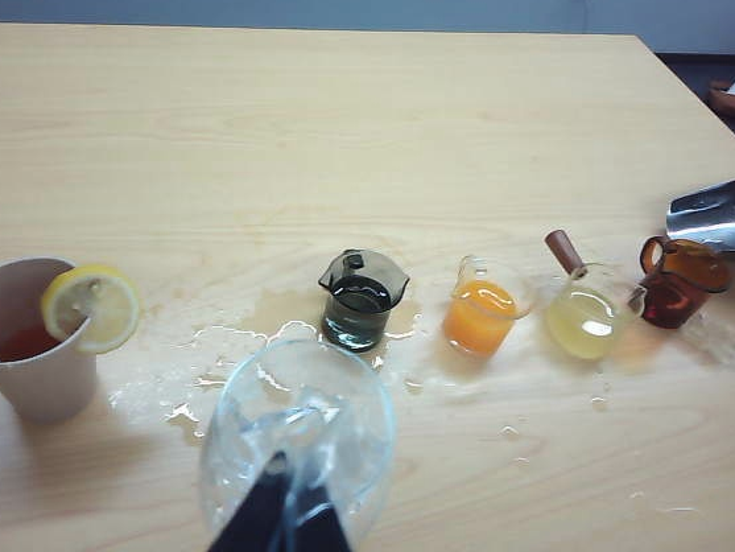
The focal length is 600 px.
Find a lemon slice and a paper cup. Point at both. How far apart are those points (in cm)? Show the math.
Lemon slice: pixel (96, 293), depth ≈ 34.6 cm
Paper cup: pixel (50, 386), depth ≈ 35.1 cm
Difference in the image plane ≈ 6.2 cm
Depth difference = 35.1 - 34.6 = 0.5 cm
Distance = sqrt(difference in the image plane^2 + depth difference^2) = sqrt(6.2^2 + 0.5^2) = 6.2 cm
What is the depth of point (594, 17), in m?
2.277
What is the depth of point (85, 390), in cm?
38.6
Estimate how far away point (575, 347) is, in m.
0.493
